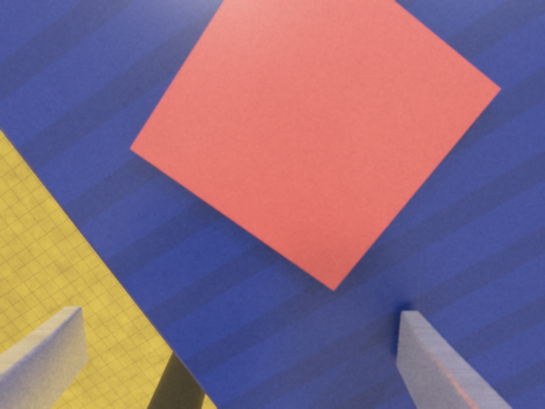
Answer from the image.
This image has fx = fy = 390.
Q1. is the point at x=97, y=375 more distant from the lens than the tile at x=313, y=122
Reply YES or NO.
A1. YES

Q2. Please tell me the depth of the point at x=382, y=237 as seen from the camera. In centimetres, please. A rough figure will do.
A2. Roughly 11 cm

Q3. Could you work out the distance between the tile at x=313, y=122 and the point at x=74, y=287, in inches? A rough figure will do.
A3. Roughly 47 in

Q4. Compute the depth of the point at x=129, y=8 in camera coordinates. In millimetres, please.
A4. Roughly 98 mm

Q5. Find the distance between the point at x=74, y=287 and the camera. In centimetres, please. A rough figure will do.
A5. Roughly 112 cm

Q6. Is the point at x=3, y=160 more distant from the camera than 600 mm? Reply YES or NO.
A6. YES

